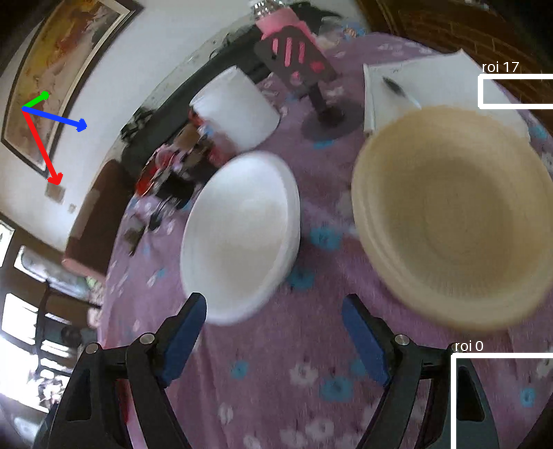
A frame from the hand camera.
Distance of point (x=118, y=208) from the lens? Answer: 1.295 meters, roughly.
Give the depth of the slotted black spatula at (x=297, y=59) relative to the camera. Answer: It's roughly 0.155 meters from the lens.
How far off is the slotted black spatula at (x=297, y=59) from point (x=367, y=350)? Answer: I get 0.242 meters.
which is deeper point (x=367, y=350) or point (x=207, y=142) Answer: Point (x=207, y=142), it's more distant.
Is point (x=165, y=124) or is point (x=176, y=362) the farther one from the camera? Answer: I think point (x=165, y=124).
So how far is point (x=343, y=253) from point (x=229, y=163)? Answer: It's about 0.119 meters.
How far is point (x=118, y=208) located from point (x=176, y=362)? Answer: My estimate is 1.701 meters.
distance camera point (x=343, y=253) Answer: Maybe 0.147 meters.
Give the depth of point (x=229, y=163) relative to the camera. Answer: Roughly 0.172 meters.
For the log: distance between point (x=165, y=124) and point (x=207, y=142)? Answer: Just about 1.259 meters.
